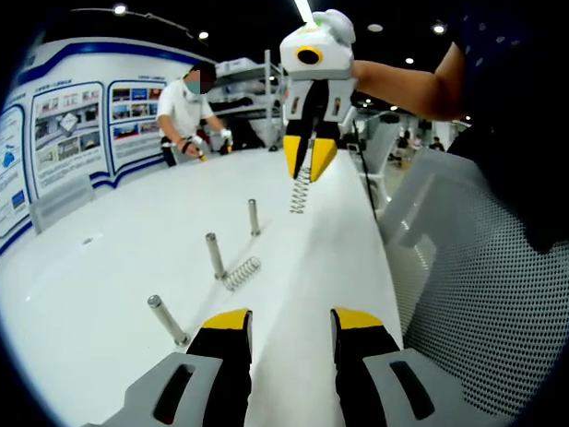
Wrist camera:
<question>What's the camera depth reading for the spot at pixel (x=145, y=123)?
1. 1018 mm
2. 1770 mm</question>
<answer>2</answer>
<question>Of the two, the spot at pixel (x=279, y=86) and the spot at pixel (x=431, y=344), which is closest to the camera?
1. the spot at pixel (x=431, y=344)
2. the spot at pixel (x=279, y=86)</question>
<answer>1</answer>
<question>Along the viewing direction, how far away is the spot at pixel (x=390, y=239)?
1. 285 mm
2. 152 mm
3. 81 mm</question>
<answer>1</answer>
<question>Of the spot at pixel (x=353, y=271) and the spot at pixel (x=172, y=73), which is a longer way from the camera?
1. the spot at pixel (x=172, y=73)
2. the spot at pixel (x=353, y=271)</question>
<answer>1</answer>
<question>what is distance of the spot at pixel (x=402, y=202) to the camera
1. 540 mm
2. 150 mm
3. 284 mm
4. 1024 mm</question>
<answer>3</answer>
<question>Taking depth into account, what's the distance between the spot at pixel (x=390, y=239) and the spot at pixel (x=172, y=73)?
1. 1818 mm
2. 3159 mm</question>
<answer>2</answer>
<question>How far is the spot at pixel (x=353, y=271) to the spot at pixel (x=431, y=344)?
1. 16 mm
2. 64 mm
3. 130 mm
4. 32 mm</question>
<answer>3</answer>
